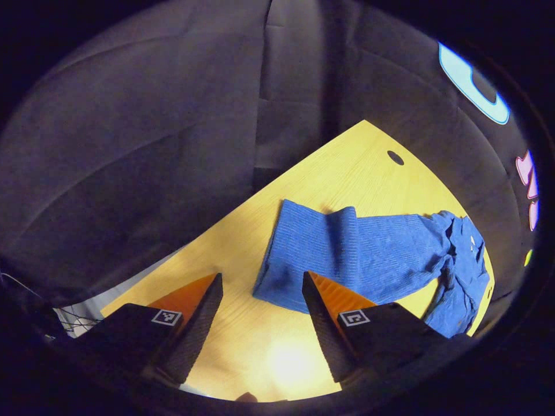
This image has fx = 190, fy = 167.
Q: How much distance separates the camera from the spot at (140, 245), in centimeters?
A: It's about 57.0 centimeters away.
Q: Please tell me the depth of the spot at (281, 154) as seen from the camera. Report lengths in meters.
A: 0.729 meters or so.
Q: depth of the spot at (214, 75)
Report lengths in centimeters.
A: About 35.5 centimeters from the camera.
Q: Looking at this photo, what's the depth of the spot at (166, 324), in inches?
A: 2.2 inches or so.
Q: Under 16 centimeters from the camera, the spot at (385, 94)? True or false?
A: False.
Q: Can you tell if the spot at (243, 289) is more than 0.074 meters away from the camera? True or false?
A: True.
